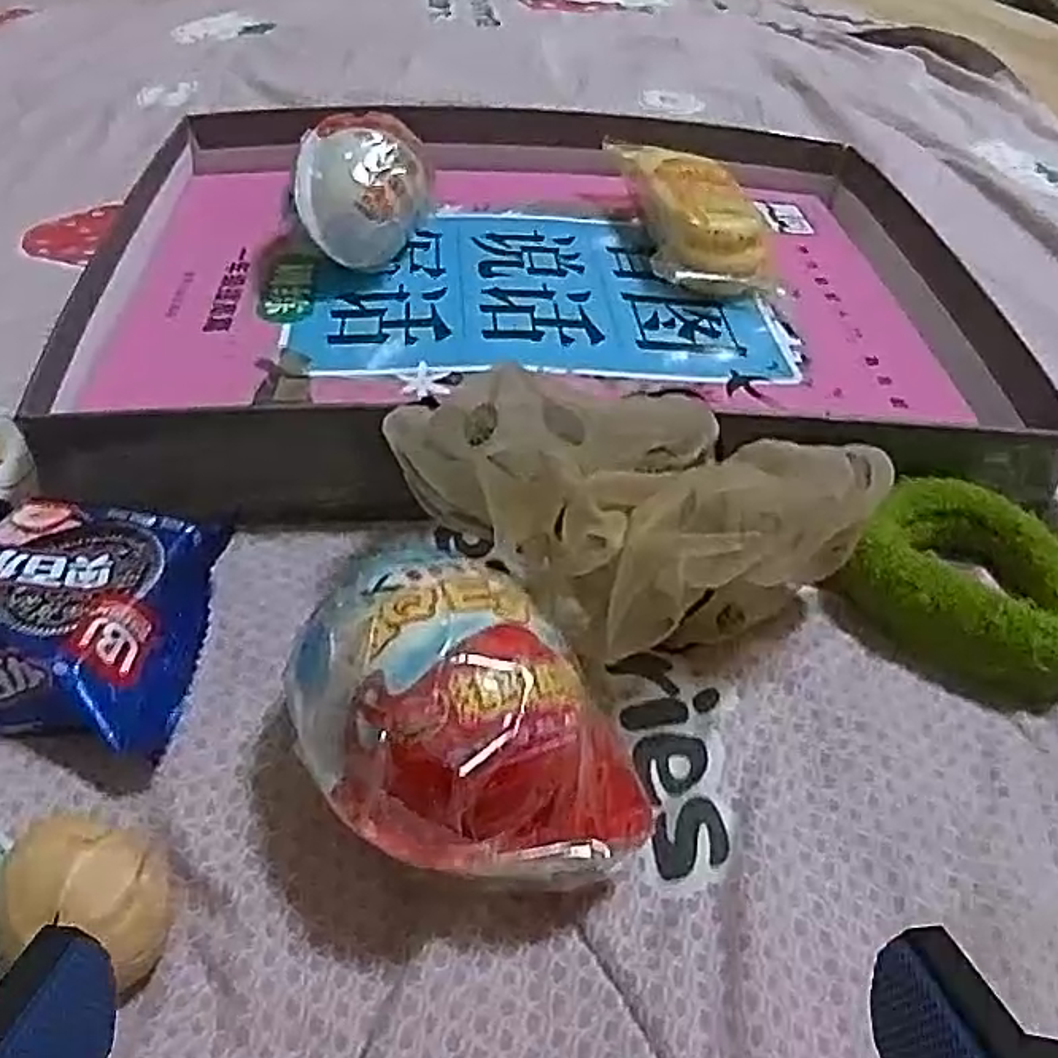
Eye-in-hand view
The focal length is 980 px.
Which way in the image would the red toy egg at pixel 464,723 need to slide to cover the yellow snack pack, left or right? right
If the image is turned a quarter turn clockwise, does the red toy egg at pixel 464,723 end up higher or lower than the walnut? lower
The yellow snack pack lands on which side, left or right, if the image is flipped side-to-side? left
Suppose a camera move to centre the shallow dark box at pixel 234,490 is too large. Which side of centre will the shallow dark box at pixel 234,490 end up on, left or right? right
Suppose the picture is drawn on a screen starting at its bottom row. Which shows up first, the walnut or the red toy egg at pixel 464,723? the walnut
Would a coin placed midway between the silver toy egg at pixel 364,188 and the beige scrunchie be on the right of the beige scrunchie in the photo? no
